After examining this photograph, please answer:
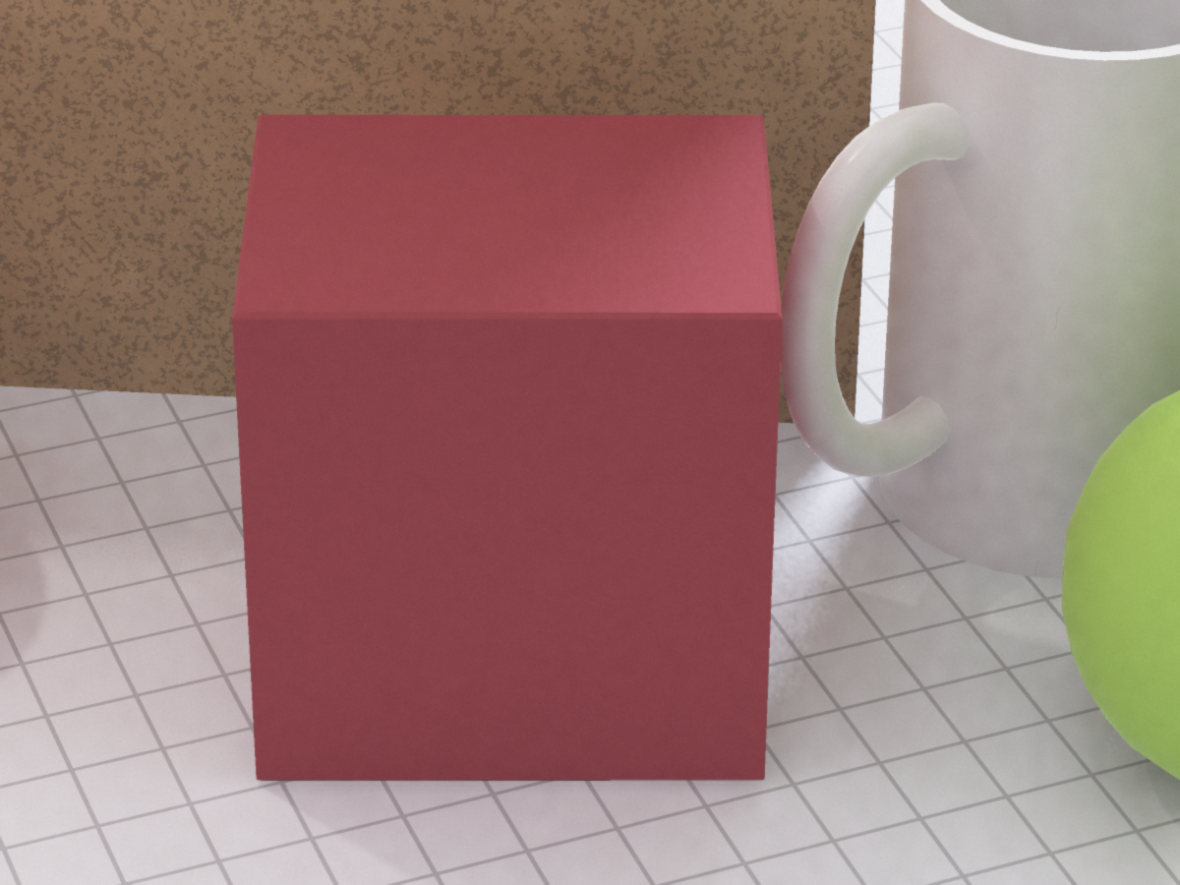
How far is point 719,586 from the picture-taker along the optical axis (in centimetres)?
67.1

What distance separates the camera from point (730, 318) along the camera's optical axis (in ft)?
2.105

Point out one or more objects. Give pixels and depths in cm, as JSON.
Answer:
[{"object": "mug", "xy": [1003, 268], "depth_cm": 71.3}]

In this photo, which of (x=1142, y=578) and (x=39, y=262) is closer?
(x=1142, y=578)

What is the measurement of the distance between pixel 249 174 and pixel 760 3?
0.348ft

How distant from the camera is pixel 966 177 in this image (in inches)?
27.89

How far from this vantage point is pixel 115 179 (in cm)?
77.1

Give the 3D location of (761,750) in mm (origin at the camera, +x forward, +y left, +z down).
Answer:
(691, -30, 54)

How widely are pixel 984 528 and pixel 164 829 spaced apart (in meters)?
0.167

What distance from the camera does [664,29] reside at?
744 mm

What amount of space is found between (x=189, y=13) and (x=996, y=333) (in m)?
0.164

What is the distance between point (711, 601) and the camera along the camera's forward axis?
0.673 m

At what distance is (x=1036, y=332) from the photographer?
717 millimetres

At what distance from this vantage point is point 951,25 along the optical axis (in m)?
0.696

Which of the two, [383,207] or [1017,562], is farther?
[1017,562]

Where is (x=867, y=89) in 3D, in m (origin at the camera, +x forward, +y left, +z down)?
(0.747, -0.052, -0.066)

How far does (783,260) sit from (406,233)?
0.127 m

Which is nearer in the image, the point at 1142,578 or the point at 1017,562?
the point at 1142,578
